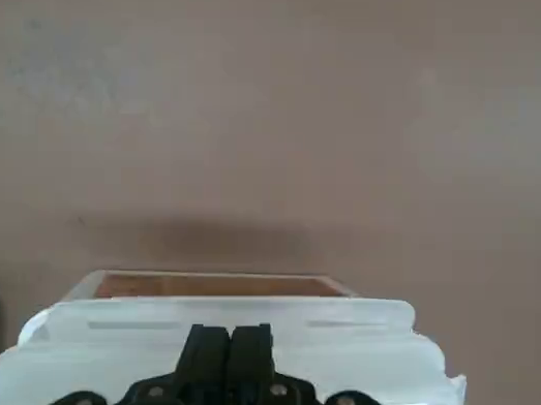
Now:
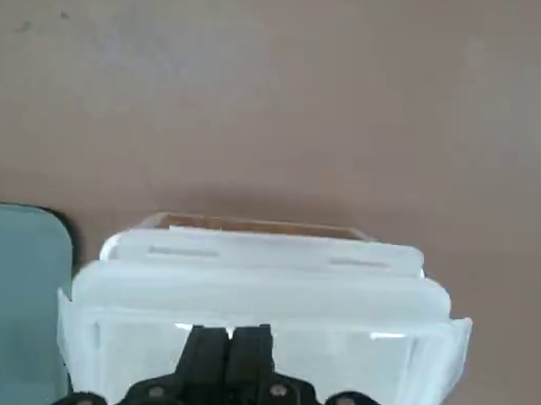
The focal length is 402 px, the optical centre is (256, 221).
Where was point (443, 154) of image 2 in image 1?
[410, 191]
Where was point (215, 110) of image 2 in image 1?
[162, 148]
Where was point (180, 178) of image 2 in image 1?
[122, 228]
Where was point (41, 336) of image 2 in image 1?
out of view
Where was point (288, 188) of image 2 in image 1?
[248, 234]
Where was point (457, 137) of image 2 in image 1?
[424, 173]
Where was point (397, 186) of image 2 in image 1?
[366, 227]
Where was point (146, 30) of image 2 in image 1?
[76, 57]
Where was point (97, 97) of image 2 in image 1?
[16, 135]
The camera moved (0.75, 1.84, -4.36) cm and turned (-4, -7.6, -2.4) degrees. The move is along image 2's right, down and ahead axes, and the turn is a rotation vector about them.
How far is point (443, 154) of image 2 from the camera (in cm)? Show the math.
Same point in image 1: (410, 191)
Lens distortion: small
Corrected for the turn = (410, 191) rotated by (4, 7.6, 2.4) degrees = (478, 168)
Parallax in x = 478 - 443 = 35 px
Pixels from centre = 478 - 256 = 222 px
Depth = (focal length * move right - pixels from centre * move ahead) / parallax = (402 * 0.75 - 222 * (-4.36)) / 35 = (301.5 - (-967.92)) / 35 = 1269.42 / 35 = 36.3 cm
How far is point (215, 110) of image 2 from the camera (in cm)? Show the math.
Same point in image 1: (162, 148)
Lens distortion: small
Corrected for the turn = (162, 148) rotated by (4, 7.6, 2.4) degrees = (220, 118)
Parallax in y = 118 - 110 = 8 px, too small to triangulate
Estimated depth: about 34.1 cm
